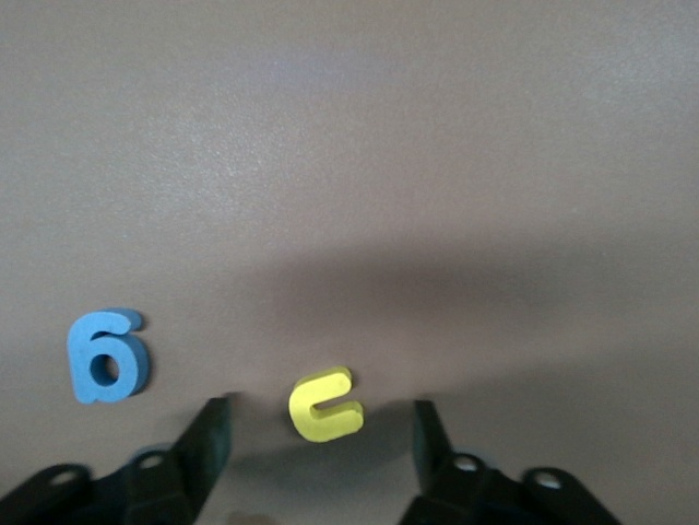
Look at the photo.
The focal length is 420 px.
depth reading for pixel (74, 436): 16 centimeters
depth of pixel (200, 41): 15 centimeters
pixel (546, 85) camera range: 15 centimeters
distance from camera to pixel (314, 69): 15 centimeters
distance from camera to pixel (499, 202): 15 centimeters
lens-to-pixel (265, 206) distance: 15 centimeters
